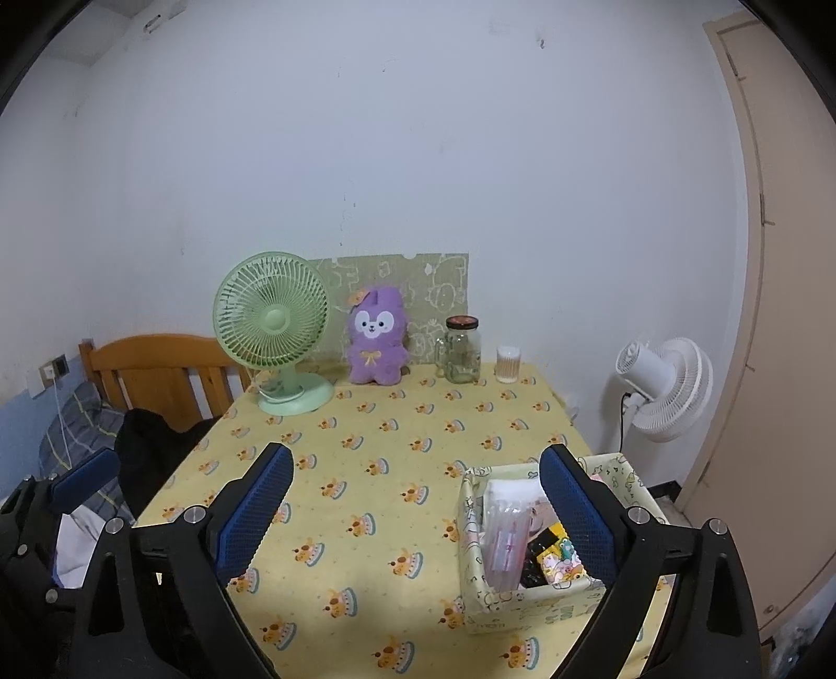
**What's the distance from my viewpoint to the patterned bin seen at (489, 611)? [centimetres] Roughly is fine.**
About 17 cm.

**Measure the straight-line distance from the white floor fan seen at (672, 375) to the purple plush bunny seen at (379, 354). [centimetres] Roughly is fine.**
About 73 cm.

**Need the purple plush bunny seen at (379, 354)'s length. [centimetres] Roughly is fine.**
About 22 cm.

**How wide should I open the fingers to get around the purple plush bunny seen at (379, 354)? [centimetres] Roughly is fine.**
About 12 cm.

